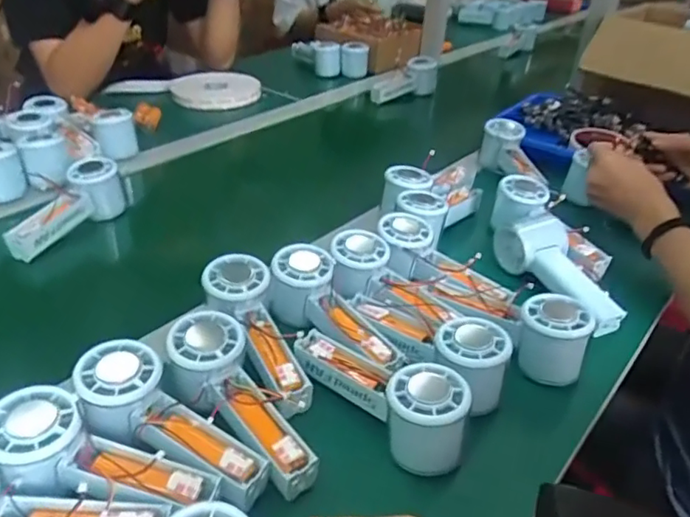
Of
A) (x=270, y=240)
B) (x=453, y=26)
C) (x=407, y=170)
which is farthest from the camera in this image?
(x=453, y=26)

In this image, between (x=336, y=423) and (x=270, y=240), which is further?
(x=270, y=240)

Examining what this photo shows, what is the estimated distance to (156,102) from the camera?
1010 millimetres

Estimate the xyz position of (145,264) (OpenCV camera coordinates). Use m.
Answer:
(-0.482, 0.014, 1.337)

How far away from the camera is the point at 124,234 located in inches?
27.63

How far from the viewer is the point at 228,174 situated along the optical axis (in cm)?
125.7

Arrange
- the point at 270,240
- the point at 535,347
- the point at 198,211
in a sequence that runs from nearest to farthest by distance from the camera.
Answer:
the point at 535,347
the point at 198,211
the point at 270,240

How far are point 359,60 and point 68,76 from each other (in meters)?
0.55

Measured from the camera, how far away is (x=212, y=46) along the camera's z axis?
44.22 inches

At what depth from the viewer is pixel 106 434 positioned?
38.5 cm

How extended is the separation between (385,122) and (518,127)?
42.2 cm

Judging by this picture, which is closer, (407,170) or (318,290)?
(318,290)

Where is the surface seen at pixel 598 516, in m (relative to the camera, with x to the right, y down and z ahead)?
(0.133, 0.136, 0.294)

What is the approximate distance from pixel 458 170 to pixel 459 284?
240 millimetres

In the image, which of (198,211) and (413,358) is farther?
(198,211)

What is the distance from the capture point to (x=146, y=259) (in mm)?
1329

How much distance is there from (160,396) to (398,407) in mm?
167

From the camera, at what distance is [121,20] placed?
856 mm

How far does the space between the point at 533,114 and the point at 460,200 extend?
375 millimetres

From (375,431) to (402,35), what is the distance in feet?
3.22

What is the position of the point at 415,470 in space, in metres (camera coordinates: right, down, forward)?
(0.049, 0.148, 0.389)

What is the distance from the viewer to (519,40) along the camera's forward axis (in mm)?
1382

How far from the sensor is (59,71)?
2.930 feet
